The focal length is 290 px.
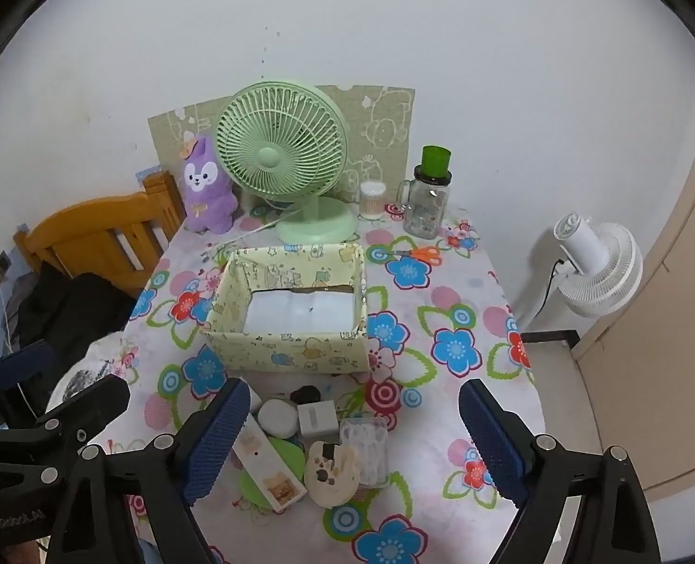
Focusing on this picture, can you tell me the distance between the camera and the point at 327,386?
0.36 meters

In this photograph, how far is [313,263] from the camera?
421 millimetres

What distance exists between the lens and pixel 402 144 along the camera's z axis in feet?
1.87

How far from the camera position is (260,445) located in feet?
0.92

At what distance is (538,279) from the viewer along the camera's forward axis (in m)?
0.86

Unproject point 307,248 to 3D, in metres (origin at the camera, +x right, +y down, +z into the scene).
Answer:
(-0.056, -0.049, 0.407)

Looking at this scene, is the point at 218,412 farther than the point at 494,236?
No

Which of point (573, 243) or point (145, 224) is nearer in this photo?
point (573, 243)

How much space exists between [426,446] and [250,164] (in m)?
0.46

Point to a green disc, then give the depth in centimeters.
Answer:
(288,456), 29.2 centimeters

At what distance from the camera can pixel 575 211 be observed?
0.65 m

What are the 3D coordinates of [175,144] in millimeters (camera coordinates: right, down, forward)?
(-401, -331, 534)

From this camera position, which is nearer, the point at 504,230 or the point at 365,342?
the point at 365,342

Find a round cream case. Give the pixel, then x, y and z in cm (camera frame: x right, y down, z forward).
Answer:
(332,473), at (-1.7, 20.3, 25.8)

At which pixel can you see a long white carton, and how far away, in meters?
(267, 466), 0.264 meters

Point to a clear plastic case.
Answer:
(367, 447)

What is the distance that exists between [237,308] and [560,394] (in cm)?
140.4

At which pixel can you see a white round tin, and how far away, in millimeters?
(278,416), 318 millimeters

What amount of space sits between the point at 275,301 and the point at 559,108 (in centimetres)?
75.6

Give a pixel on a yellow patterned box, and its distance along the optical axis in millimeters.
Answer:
(285, 346), 316 millimeters

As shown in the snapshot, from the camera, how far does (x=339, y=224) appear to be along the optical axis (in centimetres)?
57.9

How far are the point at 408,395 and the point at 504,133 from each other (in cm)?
59.0

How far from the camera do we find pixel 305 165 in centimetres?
38.7
